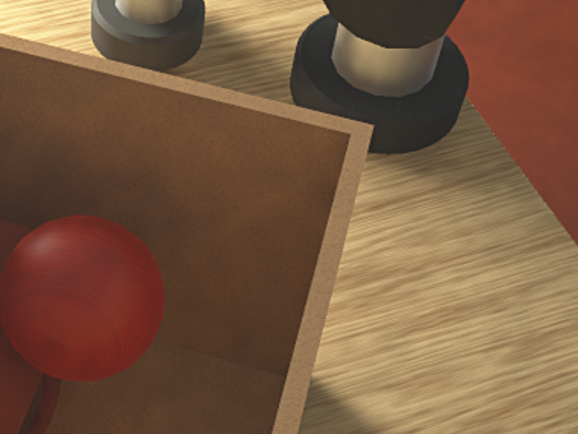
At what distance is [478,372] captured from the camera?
771 mm

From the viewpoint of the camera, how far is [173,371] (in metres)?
0.74

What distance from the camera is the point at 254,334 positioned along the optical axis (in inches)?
28.33

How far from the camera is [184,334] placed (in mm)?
736

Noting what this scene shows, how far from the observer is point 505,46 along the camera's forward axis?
75.77 inches

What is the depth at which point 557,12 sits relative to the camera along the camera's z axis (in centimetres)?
199.2

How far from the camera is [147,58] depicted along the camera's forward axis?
2.897ft
